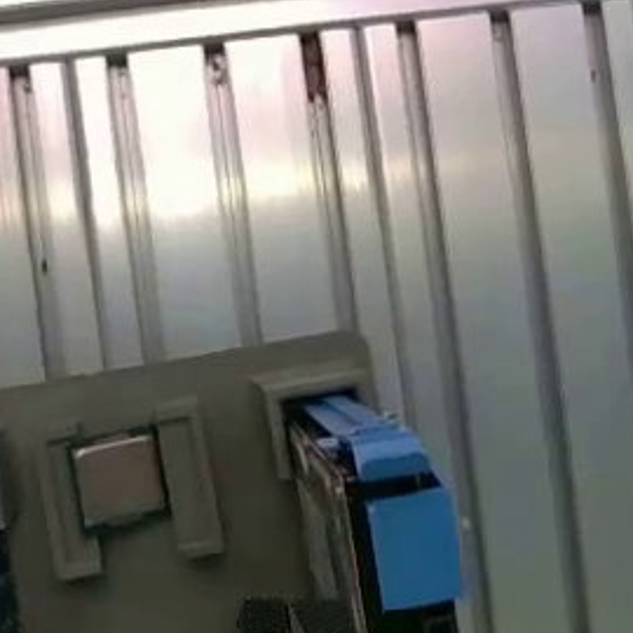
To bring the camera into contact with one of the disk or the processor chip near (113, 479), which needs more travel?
the processor chip
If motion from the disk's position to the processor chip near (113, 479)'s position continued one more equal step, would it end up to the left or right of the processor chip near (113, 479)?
left
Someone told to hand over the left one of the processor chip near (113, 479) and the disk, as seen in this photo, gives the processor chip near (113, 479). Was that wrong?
no
